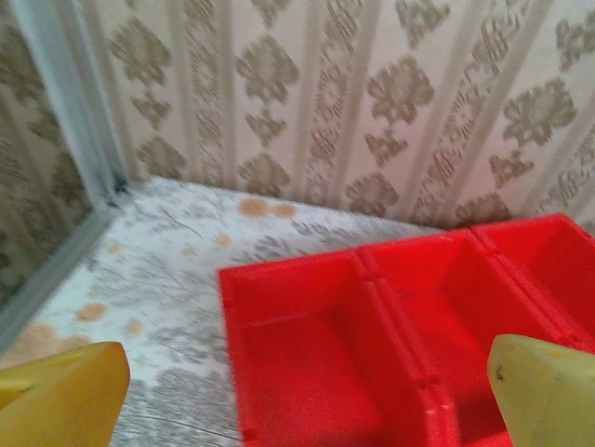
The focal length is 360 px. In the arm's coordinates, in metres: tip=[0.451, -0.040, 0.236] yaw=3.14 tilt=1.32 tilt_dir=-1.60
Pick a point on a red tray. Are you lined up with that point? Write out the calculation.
Red tray: at (360, 345)
Where the gripper would land, going straight down: below the picture
Gap right in the picture ~ 0.067 m
Gap up in the picture ~ 0.121 m
Picture right, in the arm's axes = (cos(yaw), sin(yaw)) = (cos(3.14), sin(3.14)) = (-1.000, 0.002)
Picture up, in the arm's axes = (-sin(yaw), cos(yaw)) = (-0.002, -1.000)
Move = gap right * picture right + gap up * picture up = 0.067 * (-1.000, 0.002) + 0.121 * (-0.002, -1.000) = (-0.067, -0.121) m
Goal = tip + move = (0.451, -0.040) + (-0.067, -0.121) = (0.384, -0.161) m
Distance to move = sqrt((-0.067)**2 + (-0.121)**2) = 0.138 m
Lined up (within 0.02 m)? 0.138 >= 0.02, so no
